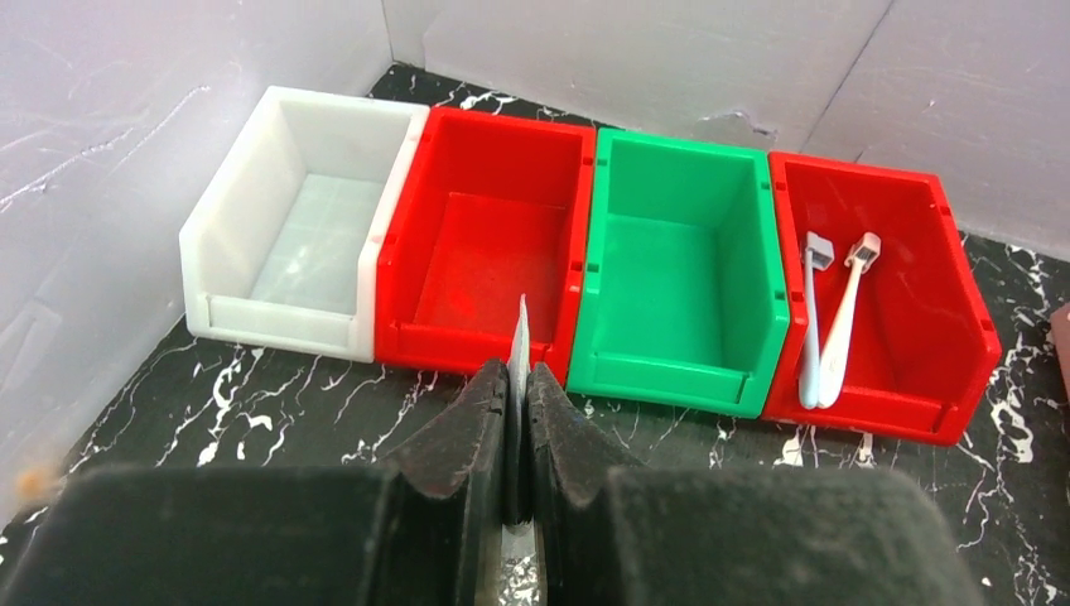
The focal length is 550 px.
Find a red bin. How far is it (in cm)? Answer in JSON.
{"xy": [923, 359], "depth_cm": 35.4}
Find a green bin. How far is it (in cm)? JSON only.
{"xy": [681, 328], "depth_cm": 39.1}
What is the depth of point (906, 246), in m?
0.384
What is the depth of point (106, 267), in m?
0.324
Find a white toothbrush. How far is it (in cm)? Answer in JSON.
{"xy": [863, 255], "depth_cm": 40.9}
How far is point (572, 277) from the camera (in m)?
0.317
